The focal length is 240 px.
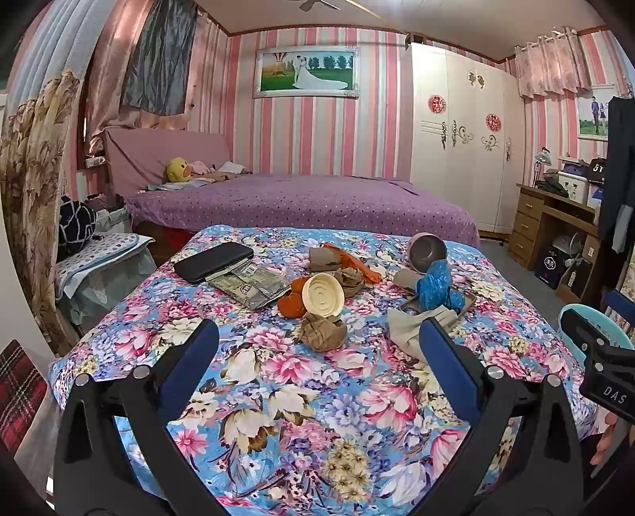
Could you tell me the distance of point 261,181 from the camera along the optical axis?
6.247ft

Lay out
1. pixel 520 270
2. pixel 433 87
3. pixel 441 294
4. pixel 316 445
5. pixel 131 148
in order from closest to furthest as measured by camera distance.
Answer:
pixel 316 445 → pixel 441 294 → pixel 131 148 → pixel 520 270 → pixel 433 87

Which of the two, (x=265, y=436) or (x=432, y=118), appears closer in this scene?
(x=265, y=436)

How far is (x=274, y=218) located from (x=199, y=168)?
1.442 m

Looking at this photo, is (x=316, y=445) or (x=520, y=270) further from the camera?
(x=520, y=270)

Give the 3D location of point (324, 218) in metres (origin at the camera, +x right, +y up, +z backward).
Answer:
(0.036, 0.159, -1.145)

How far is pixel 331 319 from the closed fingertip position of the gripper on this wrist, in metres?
0.145

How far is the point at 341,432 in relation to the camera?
0.548 ft

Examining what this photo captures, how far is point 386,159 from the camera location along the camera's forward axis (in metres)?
2.857

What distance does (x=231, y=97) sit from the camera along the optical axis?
2.667m

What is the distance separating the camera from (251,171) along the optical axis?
3.046 m

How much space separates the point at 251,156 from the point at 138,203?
2.029 metres

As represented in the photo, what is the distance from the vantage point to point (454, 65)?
1794 mm

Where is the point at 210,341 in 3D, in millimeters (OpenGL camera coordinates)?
(-48, -40, -98)

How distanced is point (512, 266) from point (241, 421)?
2.390 metres

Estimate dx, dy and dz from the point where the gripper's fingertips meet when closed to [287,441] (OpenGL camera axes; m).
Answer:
(-0.025, -0.120, -0.027)

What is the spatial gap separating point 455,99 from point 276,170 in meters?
2.359

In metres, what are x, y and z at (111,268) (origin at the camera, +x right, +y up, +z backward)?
(-0.621, -0.048, -0.547)

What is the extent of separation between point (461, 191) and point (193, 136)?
2937 mm

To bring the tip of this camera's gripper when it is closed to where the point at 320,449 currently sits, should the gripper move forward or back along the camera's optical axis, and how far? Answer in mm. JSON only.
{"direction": "forward", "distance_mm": 21}

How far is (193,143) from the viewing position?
7.040 ft

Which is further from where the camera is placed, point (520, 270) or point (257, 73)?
point (257, 73)

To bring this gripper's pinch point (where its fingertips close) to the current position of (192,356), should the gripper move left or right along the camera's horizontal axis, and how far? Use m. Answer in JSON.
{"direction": "left", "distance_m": 0.049}

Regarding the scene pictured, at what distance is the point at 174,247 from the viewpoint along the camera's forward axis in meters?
1.268

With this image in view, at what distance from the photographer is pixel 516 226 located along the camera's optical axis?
6.003 feet

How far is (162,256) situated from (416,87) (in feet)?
8.926

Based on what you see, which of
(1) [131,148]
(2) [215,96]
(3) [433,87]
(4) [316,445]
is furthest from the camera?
(2) [215,96]
